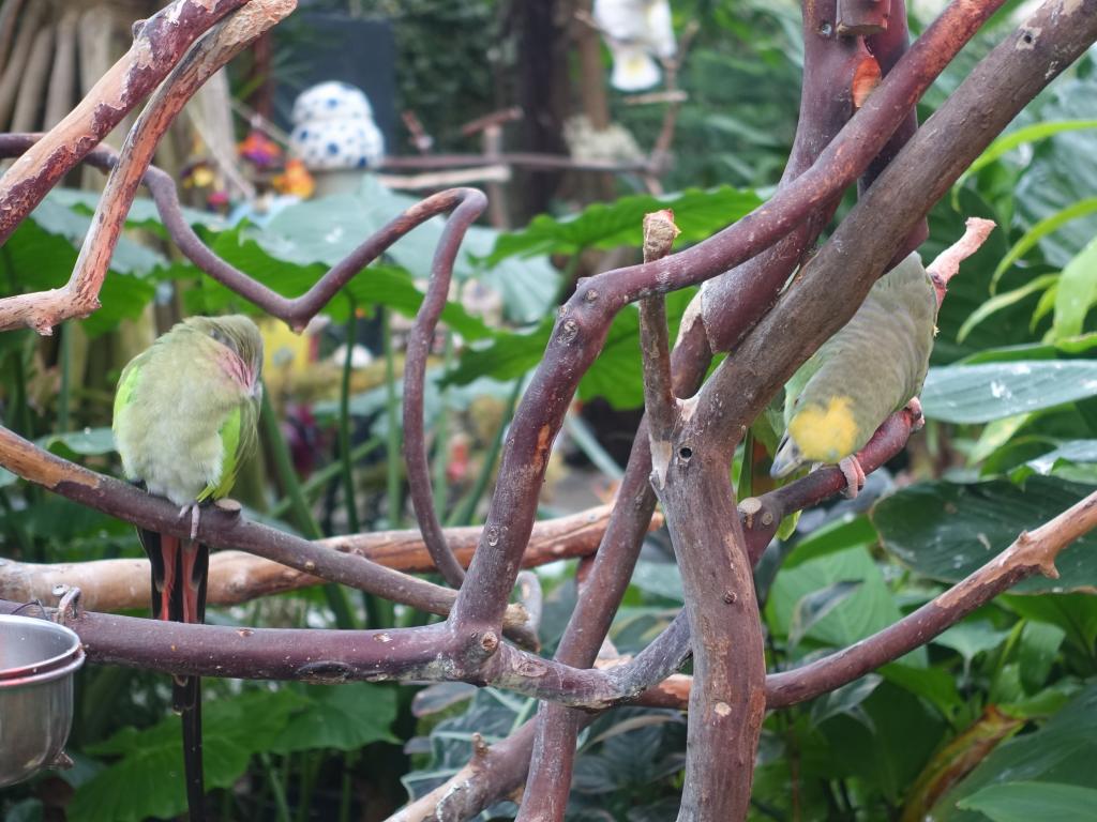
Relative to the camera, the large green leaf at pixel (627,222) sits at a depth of 2.0 metres.
